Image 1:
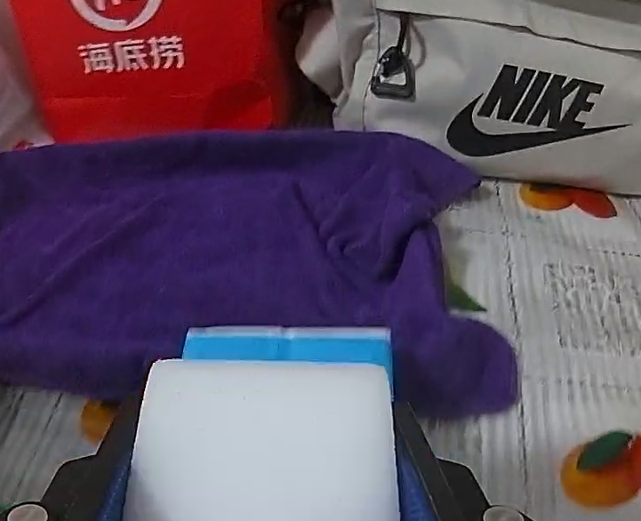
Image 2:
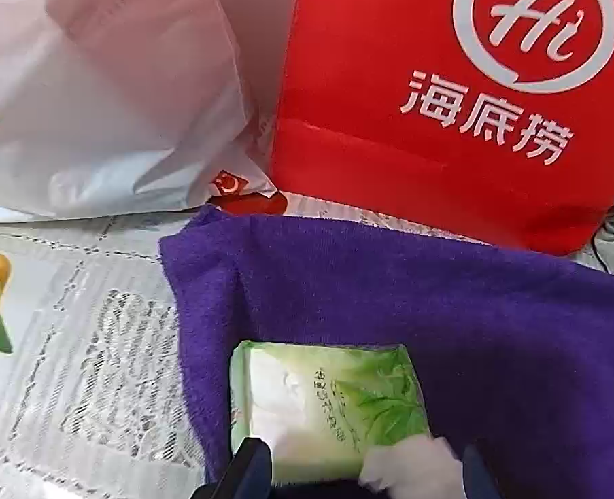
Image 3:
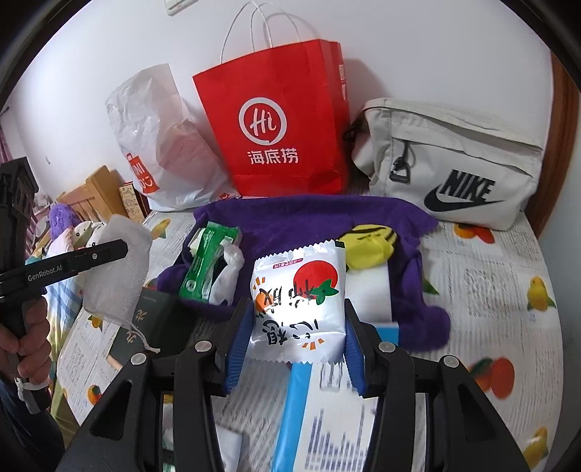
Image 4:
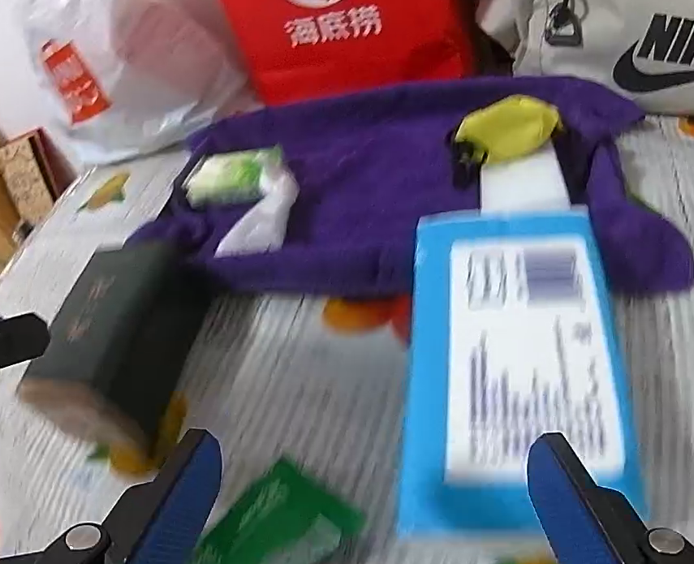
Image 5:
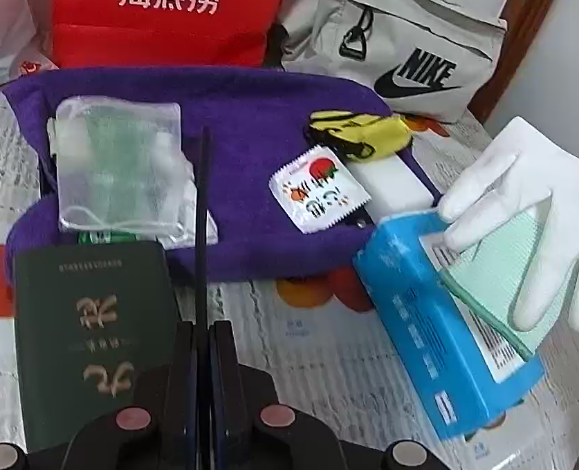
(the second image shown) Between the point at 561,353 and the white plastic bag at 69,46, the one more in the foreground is the white plastic bag at 69,46.
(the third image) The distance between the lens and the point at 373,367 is 7 centimeters.
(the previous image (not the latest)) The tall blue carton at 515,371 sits 18 centimeters from the camera.
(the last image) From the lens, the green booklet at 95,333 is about 17 centimeters away.
